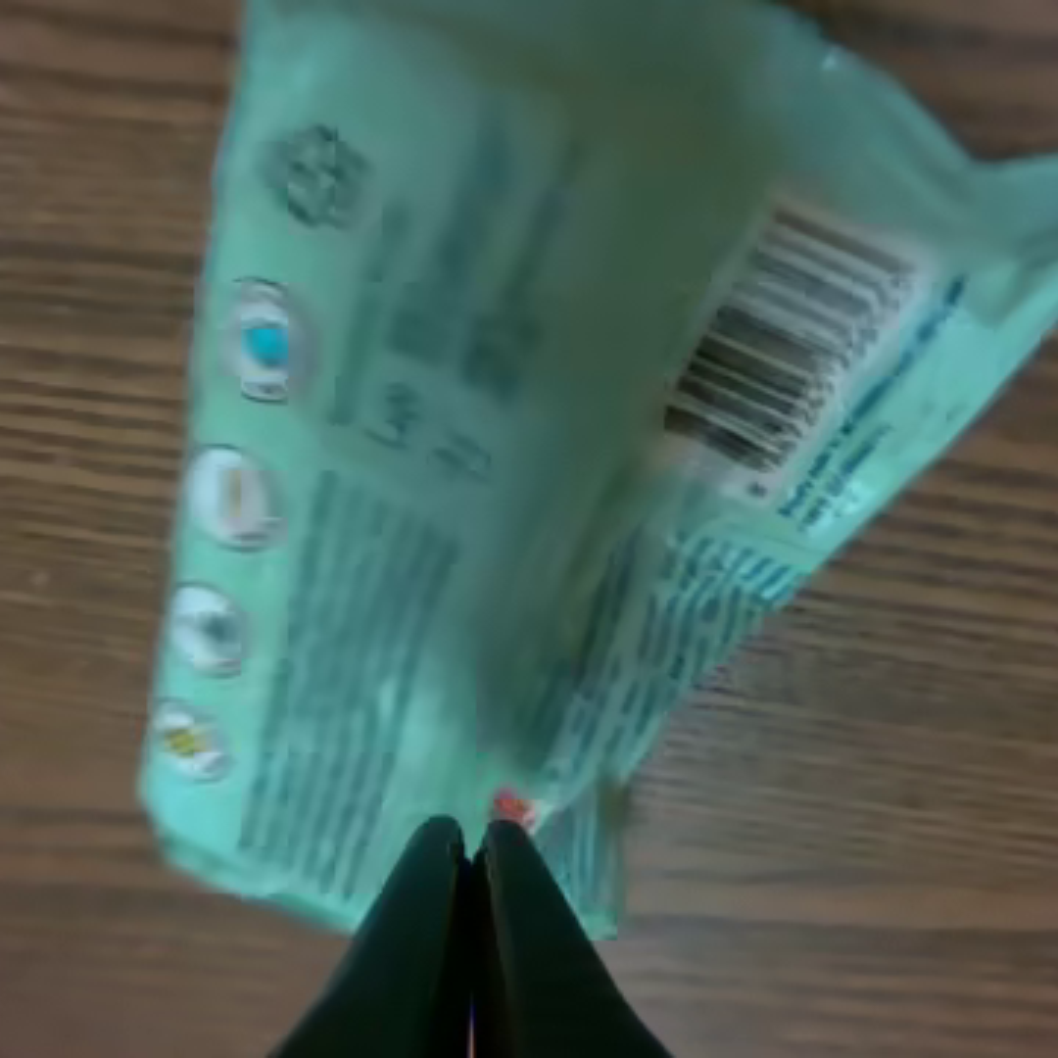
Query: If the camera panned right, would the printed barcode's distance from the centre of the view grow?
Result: no
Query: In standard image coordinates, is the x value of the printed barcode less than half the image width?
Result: no
